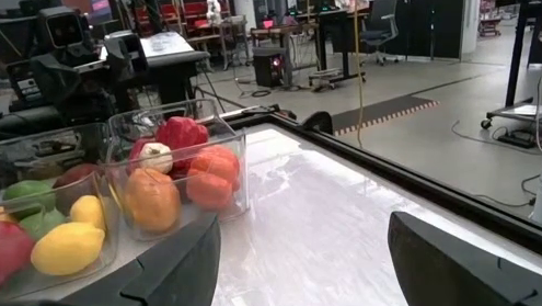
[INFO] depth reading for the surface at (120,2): 0.94 m
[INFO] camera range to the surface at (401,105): 3.88 m
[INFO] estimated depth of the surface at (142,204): 0.41 m
